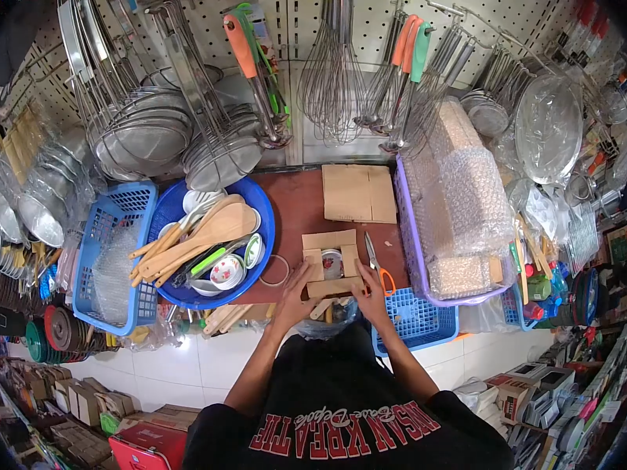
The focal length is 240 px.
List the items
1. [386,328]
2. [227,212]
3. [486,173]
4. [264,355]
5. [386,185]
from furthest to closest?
[386,185]
[227,212]
[386,328]
[264,355]
[486,173]

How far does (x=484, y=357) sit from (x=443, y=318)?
165.4cm

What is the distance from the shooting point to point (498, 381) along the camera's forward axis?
1083 mm

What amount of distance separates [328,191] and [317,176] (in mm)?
93

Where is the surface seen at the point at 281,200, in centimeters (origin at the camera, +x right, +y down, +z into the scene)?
(-9.4, -10.1, 69.4)

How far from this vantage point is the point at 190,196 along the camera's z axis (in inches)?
23.19

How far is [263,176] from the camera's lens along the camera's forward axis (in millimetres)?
724

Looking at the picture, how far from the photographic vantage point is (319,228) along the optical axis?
2.170 feet

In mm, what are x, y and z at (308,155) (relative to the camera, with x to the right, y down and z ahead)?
(-16, -259, 757)

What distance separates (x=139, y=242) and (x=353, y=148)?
2.251ft

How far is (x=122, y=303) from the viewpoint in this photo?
48.2 centimetres

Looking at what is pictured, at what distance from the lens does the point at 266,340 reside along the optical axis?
18.68 inches

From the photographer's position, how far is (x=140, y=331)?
0.777 meters

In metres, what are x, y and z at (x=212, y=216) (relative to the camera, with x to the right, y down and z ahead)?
(-0.244, -0.044, 0.544)

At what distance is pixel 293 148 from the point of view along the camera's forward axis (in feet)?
2.117

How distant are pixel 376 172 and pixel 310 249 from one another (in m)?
0.319

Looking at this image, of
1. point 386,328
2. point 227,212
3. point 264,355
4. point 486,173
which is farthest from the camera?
point 227,212

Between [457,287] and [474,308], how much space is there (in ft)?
2.171

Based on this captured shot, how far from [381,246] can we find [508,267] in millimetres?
387

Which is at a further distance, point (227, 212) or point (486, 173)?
point (227, 212)

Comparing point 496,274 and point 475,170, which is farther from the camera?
point 496,274

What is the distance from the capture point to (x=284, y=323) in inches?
19.35

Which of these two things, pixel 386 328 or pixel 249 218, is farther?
pixel 249 218
